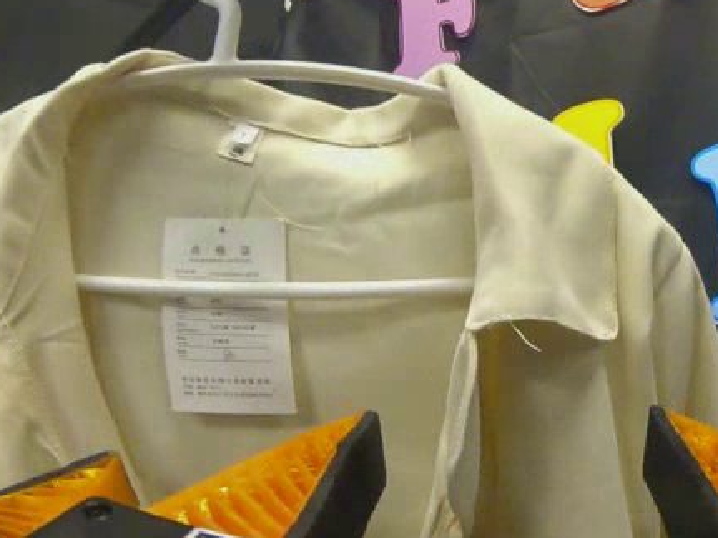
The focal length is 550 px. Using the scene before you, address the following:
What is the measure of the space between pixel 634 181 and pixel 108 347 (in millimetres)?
712

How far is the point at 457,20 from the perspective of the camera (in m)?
0.907

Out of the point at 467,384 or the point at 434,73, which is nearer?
the point at 467,384

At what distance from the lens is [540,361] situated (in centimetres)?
16.1

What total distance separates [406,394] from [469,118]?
12.2 centimetres

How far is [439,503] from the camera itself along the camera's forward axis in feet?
0.551

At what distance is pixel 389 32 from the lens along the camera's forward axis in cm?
101.5

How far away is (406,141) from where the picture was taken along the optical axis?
0.214 metres

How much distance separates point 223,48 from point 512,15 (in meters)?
0.823

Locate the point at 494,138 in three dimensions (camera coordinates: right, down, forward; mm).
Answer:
(47, -52, 177)

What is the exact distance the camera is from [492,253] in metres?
0.162

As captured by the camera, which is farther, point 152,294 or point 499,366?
point 152,294

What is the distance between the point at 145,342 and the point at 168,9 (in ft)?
0.682

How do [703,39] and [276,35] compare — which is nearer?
[703,39]

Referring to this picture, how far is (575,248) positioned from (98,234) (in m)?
0.183

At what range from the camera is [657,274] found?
0.581 ft

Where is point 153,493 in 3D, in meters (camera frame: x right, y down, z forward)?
(-0.096, 0.111, 0.201)

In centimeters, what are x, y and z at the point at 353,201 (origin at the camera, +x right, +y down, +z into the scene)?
(-0.3, -3.0, 21.4)

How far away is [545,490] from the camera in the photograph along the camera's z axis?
16.4cm

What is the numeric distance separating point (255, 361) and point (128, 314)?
0.182 ft

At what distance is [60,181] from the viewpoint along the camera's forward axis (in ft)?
0.625

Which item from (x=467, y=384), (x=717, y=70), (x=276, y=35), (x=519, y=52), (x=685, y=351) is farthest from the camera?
(x=276, y=35)

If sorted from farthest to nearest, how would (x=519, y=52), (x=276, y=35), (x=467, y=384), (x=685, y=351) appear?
(x=276, y=35) > (x=519, y=52) > (x=685, y=351) > (x=467, y=384)
